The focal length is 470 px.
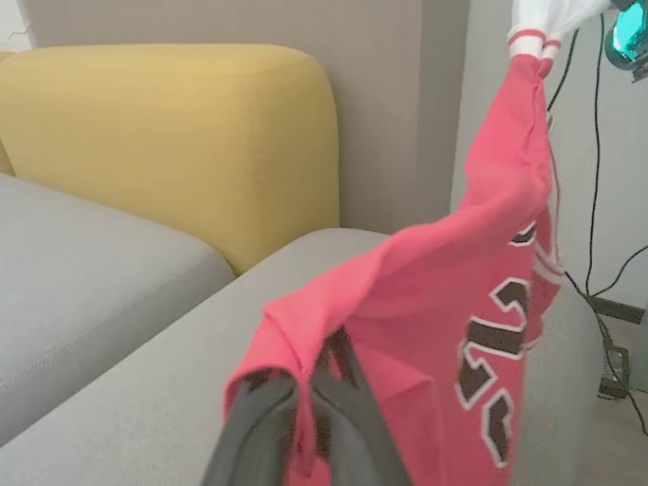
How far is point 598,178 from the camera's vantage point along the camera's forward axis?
1.07 m

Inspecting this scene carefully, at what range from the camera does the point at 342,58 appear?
3.409 feet

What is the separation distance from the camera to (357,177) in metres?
1.15

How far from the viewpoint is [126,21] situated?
1385 mm

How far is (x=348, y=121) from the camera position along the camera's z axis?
1.09 metres

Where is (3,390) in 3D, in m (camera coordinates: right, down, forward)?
(-0.463, 0.212, 0.626)

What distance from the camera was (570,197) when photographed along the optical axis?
1.12 m

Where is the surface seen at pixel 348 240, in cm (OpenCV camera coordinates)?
(4.5, -0.4, 87.4)

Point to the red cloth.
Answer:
(416, 317)

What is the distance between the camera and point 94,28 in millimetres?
1483

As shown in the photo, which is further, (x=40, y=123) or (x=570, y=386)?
(x=40, y=123)

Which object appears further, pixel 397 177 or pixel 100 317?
pixel 397 177

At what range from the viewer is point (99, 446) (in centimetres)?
47.1

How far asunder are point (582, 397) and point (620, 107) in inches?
26.93

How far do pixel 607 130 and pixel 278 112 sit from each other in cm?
69.9

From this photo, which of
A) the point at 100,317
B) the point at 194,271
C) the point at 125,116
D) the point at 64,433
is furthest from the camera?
the point at 125,116

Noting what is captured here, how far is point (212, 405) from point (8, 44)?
1.99 metres

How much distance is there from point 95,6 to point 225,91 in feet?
2.92
